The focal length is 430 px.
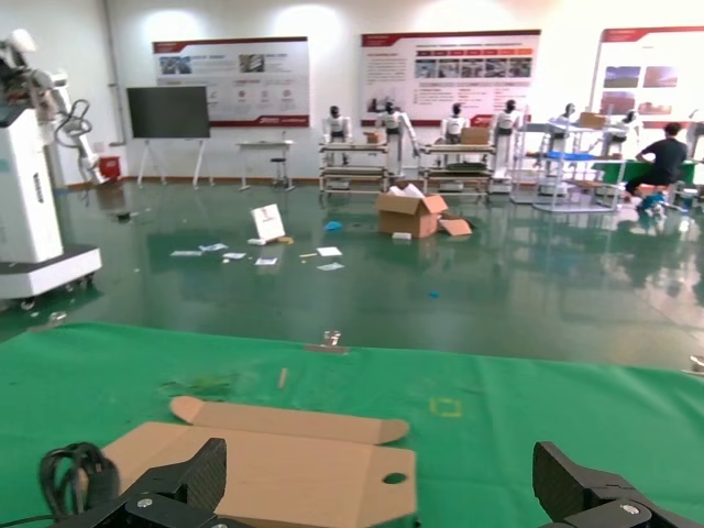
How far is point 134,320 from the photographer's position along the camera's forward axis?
2.59 m

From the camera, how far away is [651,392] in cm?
60.8

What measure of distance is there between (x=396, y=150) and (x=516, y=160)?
186.8cm

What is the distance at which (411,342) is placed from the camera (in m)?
2.49

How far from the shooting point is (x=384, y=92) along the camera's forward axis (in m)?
6.71

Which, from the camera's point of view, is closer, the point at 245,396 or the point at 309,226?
the point at 245,396

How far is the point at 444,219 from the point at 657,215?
3.26m

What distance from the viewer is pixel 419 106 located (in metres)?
6.74

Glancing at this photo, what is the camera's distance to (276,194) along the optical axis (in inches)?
264.24

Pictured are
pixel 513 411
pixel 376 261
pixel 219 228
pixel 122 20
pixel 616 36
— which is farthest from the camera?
pixel 122 20

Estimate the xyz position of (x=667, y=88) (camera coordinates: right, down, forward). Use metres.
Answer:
(4.407, -2.512, 6.003)

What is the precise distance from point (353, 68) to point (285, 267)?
4323 millimetres

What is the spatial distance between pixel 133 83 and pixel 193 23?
4.390ft

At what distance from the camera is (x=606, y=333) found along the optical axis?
2.73 metres

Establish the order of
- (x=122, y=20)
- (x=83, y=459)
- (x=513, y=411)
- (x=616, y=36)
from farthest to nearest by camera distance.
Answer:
(x=122, y=20) → (x=616, y=36) → (x=513, y=411) → (x=83, y=459)

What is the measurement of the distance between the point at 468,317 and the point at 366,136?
442.3 cm

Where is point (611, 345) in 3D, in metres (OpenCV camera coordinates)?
(1.546, 0.478, 2.576)

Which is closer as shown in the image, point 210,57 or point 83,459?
point 83,459

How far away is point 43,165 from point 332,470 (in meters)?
2.87

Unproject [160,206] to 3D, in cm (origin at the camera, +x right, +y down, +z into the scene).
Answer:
(-258.7, -80.6, 571.6)

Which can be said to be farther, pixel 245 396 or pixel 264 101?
pixel 264 101

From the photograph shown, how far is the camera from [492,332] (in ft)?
8.74

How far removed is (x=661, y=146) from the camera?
5215mm
